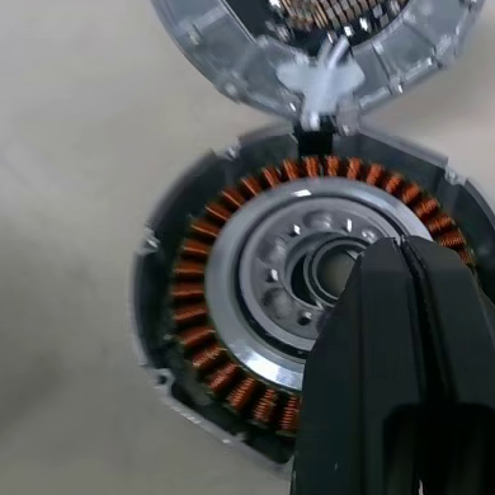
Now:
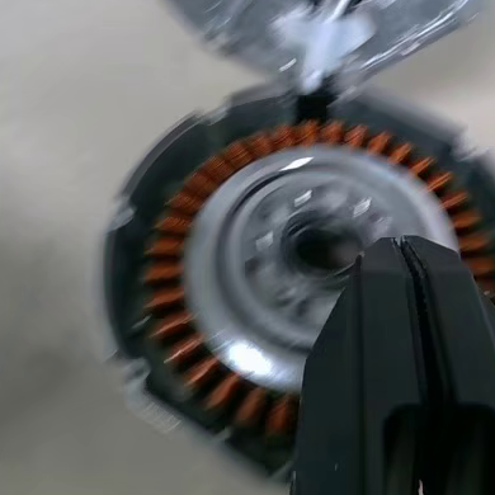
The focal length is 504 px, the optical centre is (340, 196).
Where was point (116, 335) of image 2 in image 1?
[144, 348]
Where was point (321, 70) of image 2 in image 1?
[318, 112]
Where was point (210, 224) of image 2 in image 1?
[227, 247]
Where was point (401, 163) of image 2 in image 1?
[392, 192]
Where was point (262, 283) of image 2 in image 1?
[273, 299]
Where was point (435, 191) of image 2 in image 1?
[426, 214]
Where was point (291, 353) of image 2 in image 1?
[300, 359]
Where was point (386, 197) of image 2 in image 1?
[382, 221]
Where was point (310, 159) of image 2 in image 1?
[313, 189]
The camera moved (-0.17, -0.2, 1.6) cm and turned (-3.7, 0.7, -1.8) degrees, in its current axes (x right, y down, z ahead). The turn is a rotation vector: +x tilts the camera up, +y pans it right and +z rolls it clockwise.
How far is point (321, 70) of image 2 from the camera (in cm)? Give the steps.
Same point in image 1: (318, 112)
Lens distortion: small
With the camera's turn undone = (318, 112) rotated by (3.7, -0.7, 1.8) degrees = (315, 77)
Parallax in y = 77 - 70 = 7 px, too small to triangulate
Estimated depth: about 12.7 cm
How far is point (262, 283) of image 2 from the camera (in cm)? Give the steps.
Same point in image 1: (273, 299)
Lens distortion: small
With the camera's turn undone = (273, 299) rotated by (3.7, -0.7, 1.8) degrees = (265, 263)
Parallax in y = 263 - 283 = -20 px
Pixels from centre = 263 - 196 = 67 px
Depth = (focal length * move down - pixels from centre * move ahead) / parallax = (504 * (-0.2) - 67 * 1.6) / (-20) = (-100.8 - 107.2) / (-20) = -208 / (-20) = 10.4 cm
